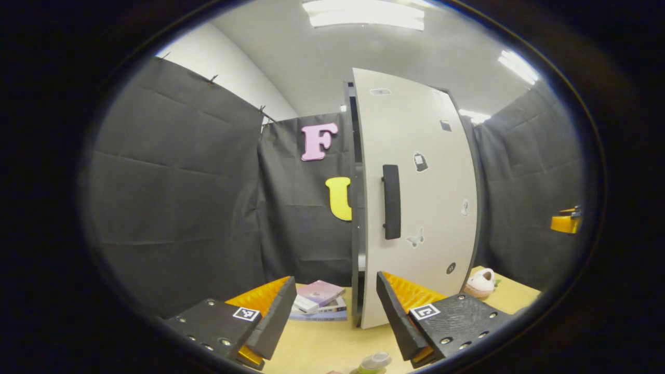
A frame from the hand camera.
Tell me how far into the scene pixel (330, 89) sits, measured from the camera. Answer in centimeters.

Looks like 252.1 cm.

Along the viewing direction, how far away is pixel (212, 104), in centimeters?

The depth is 74.9 cm.

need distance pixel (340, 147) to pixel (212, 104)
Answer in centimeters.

Straight line: 101.3 cm.

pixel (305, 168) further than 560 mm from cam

yes

